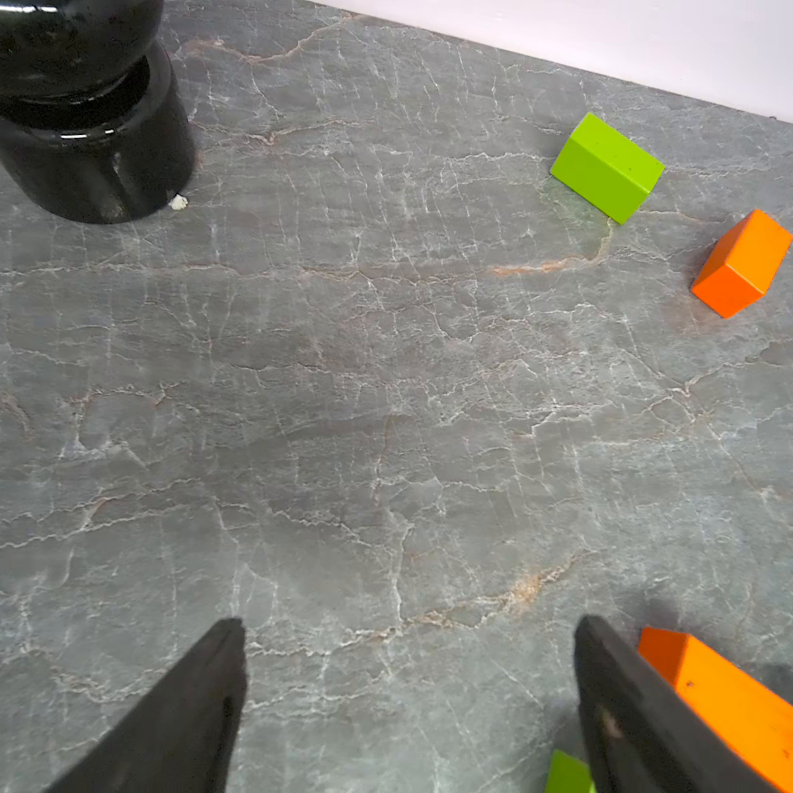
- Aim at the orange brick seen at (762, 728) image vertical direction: down
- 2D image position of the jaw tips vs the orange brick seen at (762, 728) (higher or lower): higher
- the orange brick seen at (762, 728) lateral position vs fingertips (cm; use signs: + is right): 15
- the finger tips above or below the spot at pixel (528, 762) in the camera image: above
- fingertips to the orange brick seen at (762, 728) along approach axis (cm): 4
